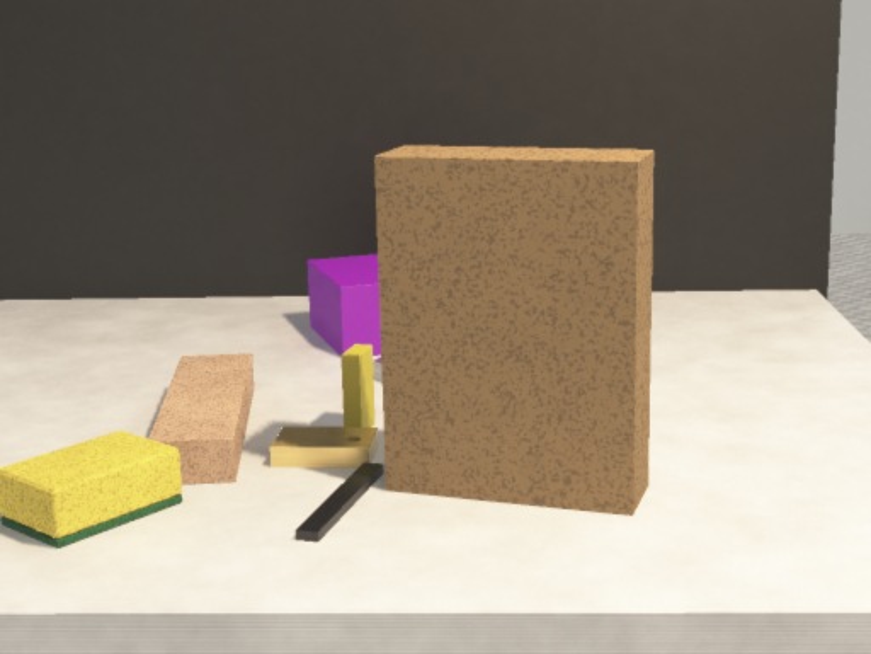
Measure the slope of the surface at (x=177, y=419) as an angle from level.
approximately 0°
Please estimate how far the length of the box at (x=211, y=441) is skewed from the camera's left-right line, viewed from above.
approximately 86°
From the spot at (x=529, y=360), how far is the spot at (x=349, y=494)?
approximately 152 mm
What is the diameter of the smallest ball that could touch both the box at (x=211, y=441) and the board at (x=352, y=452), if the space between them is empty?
approximately 23 mm
